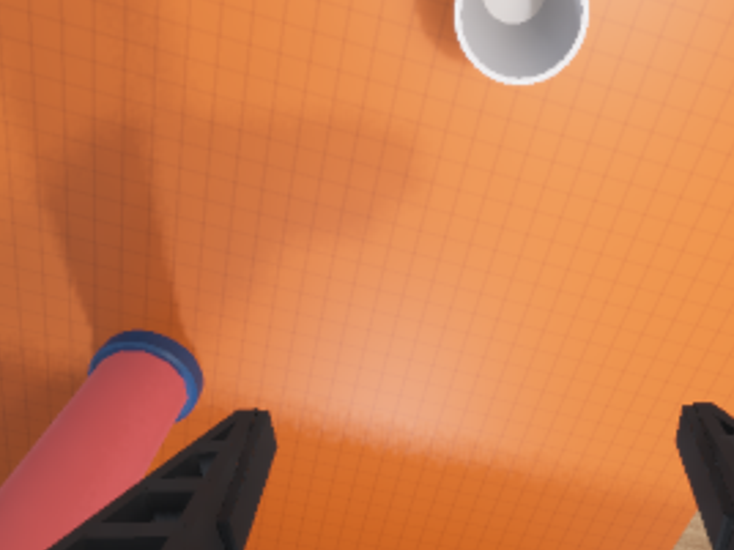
1. Farther one, the point at <403, 368> or the cup at <521, 12>?
point at <403, 368>
2. What is the distance between the camera and the point at <193, 168>? I need it in cm. Number only.
54.4
3. distance camera the point at <31, 225>
I need it in cm. Number only.
58.8
